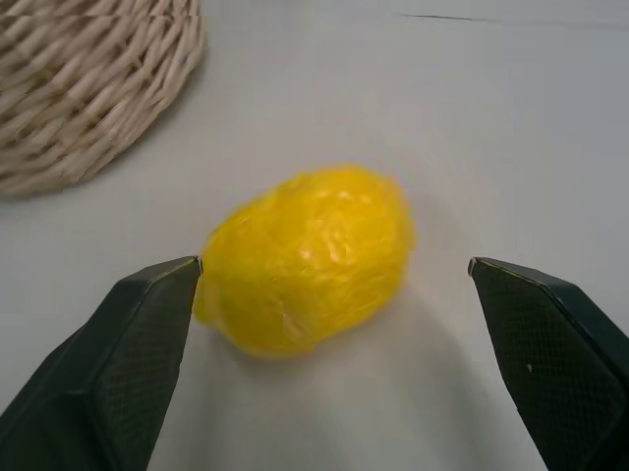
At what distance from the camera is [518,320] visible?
0.260 ft

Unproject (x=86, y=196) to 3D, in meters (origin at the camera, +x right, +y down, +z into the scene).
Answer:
(-0.114, -0.020, 0.197)

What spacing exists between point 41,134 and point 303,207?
0.457 feet

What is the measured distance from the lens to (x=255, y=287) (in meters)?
0.106

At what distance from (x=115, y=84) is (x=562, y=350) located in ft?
0.637

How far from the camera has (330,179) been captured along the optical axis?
0.115 m

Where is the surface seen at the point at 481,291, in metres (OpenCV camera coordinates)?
(0.043, 0.014, 0.097)

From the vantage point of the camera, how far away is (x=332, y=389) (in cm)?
12.8

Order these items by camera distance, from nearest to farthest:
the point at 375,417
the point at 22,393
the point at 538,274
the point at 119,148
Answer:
the point at 22,393
the point at 538,274
the point at 375,417
the point at 119,148

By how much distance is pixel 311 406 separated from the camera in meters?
0.126

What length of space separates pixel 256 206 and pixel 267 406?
6.5cm

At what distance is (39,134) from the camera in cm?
17.2

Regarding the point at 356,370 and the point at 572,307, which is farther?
the point at 356,370

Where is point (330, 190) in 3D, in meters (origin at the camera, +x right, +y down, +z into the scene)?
(0.006, -0.013, 0.112)

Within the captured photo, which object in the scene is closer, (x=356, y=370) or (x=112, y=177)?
(x=356, y=370)

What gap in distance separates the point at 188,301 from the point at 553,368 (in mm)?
76

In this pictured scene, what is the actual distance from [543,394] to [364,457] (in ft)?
0.214

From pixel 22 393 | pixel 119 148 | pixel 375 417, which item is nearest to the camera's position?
pixel 22 393

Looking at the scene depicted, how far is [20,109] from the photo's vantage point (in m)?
0.161

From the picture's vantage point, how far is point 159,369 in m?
0.074

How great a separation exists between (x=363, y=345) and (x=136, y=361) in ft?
0.279

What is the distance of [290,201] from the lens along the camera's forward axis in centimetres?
11.2
